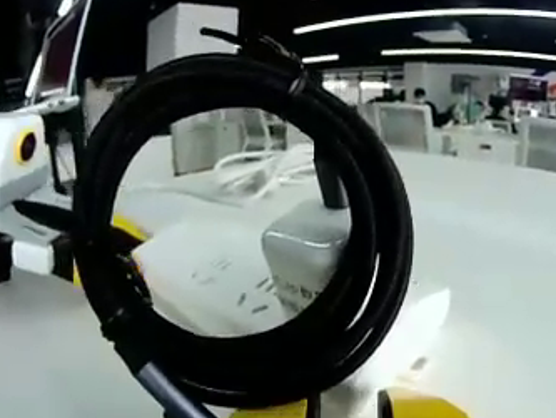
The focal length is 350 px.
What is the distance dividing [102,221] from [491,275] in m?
0.26

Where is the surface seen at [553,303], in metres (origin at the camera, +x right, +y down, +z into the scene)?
(0.187, 0.064, 0.183)

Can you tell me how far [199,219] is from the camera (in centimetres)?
43.0

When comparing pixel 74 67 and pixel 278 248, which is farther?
pixel 74 67

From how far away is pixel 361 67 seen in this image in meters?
5.09

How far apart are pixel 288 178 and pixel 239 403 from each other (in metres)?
0.47

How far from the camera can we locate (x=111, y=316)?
0.09 metres

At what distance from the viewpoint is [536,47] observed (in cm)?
359.8

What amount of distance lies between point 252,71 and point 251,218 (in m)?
0.32

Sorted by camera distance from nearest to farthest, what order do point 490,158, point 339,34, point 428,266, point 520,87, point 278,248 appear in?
point 278,248 → point 428,266 → point 490,158 → point 520,87 → point 339,34

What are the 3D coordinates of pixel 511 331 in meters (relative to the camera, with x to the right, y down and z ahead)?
(0.135, 0.072, 0.166)

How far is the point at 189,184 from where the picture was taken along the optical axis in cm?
59.8

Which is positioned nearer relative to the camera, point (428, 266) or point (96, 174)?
point (96, 174)

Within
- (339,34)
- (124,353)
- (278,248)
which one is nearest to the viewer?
(124,353)

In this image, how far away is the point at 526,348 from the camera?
149 millimetres

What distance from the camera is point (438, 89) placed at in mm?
4668

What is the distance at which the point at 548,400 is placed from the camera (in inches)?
4.42

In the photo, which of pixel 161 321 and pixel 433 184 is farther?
pixel 433 184

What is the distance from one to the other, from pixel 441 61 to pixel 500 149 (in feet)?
11.33

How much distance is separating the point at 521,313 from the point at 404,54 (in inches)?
216.56

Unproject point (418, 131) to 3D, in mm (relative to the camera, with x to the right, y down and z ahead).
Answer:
(907, -530, 2176)

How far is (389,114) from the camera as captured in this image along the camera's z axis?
7.633ft

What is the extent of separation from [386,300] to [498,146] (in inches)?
89.50
